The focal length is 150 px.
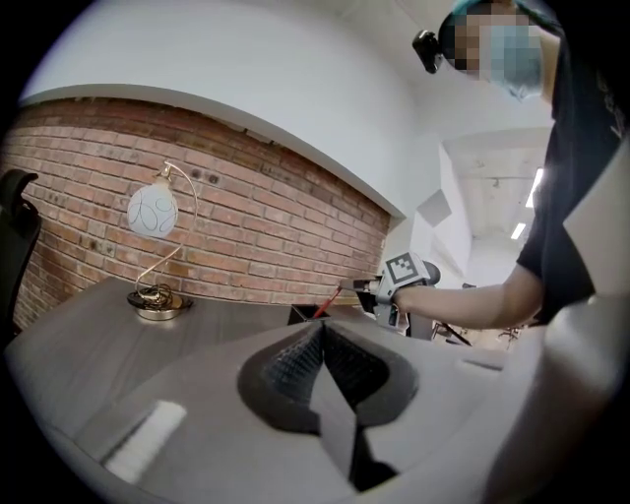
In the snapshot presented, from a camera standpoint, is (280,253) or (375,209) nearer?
(280,253)

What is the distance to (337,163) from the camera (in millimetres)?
575

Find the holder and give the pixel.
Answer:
[303,314]

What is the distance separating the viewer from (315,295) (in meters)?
0.751

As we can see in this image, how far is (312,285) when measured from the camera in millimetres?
734

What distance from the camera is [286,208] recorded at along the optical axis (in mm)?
619

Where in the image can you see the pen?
(327, 304)

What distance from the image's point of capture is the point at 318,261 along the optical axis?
2.417 ft

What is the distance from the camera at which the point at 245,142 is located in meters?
0.485

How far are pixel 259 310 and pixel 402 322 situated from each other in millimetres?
494

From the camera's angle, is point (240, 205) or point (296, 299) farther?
point (296, 299)

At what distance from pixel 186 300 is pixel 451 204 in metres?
1.637

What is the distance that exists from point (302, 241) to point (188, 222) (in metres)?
0.470

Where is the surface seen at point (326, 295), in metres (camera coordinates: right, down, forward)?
(0.055, 0.250, 0.790)

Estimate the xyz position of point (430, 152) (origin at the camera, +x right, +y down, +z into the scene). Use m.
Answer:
(0.823, -0.709, 0.793)

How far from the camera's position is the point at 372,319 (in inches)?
29.16

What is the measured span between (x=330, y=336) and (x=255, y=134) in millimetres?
712

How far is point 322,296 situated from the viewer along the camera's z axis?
775 millimetres

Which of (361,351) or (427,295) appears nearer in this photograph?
(361,351)
